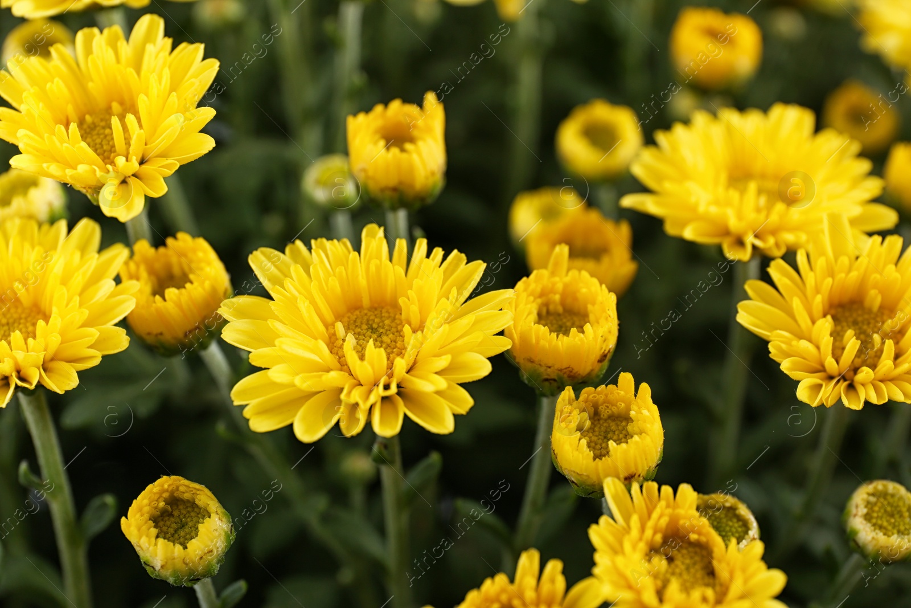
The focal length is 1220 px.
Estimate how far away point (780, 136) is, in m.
0.259
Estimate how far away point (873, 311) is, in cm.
22.5
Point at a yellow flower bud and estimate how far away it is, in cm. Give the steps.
Location: (177, 293)
Opposite edges: (177, 232), (177, 353)
Apparent size = 353 - 232 = 121 px
True size: about 2.2 cm
Distance = focal length * true size / apparent size = 1220 * 2.2 / 121 = 22.2 cm
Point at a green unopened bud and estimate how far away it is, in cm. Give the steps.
Location: (729, 518)
Opposite edges: (700, 494), (757, 539)
Apparent size = sqrt((757 - 700)^2 + (539 - 494)^2) = 73 px
True size: about 1.3 cm
Distance = focal length * true size / apparent size = 1220 * 1.3 / 73 = 21.7 cm
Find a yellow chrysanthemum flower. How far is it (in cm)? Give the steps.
Location: (364, 337)
Opposite edges: (225, 339), (509, 320)
Apparent size = sqrt((509 - 225)^2 + (339 - 320)^2) = 285 px
True size: about 4.7 cm
Distance = focal length * true size / apparent size = 1220 * 4.7 / 285 = 20.1 cm
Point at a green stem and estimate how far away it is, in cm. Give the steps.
Location: (733, 378)
Opposite edges: (717, 486), (754, 256)
Apparent size = sqrt((754 - 717)^2 + (486 - 256)^2) = 233 px
True size: about 5.1 cm
Distance = focal length * true size / apparent size = 1220 * 5.1 / 233 = 26.7 cm
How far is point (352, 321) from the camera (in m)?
0.216
